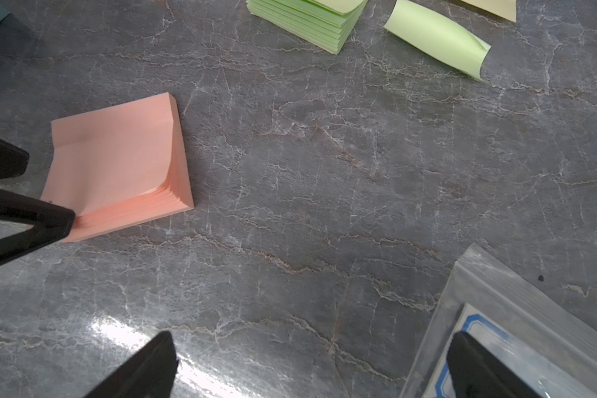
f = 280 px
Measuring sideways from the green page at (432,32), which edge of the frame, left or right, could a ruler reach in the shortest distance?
Right.
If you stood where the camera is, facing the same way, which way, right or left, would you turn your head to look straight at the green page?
Right.
